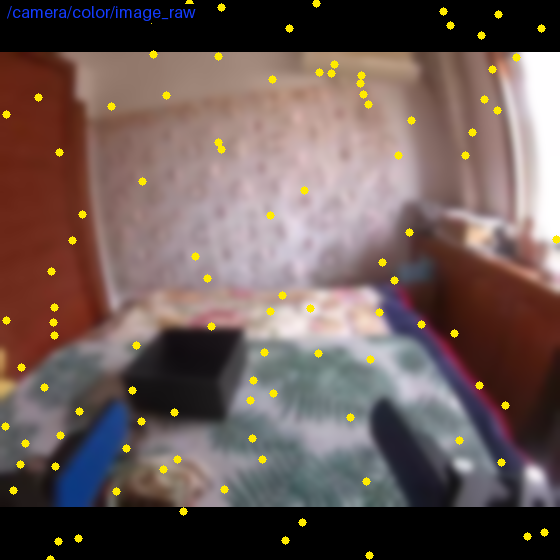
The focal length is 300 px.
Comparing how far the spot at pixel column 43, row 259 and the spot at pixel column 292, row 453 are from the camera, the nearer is the spot at pixel column 292, row 453.
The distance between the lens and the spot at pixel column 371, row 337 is 18.8 inches.
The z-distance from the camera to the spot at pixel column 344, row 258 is 87.8 inches.
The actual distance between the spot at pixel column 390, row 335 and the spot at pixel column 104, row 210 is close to 93.8 inches.
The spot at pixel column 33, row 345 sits 33.0 inches from the camera.
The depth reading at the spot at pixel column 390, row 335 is 18.8 inches.
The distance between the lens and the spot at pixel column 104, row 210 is 82.4 inches.
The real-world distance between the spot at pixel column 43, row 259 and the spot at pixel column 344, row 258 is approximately 76.7 inches.
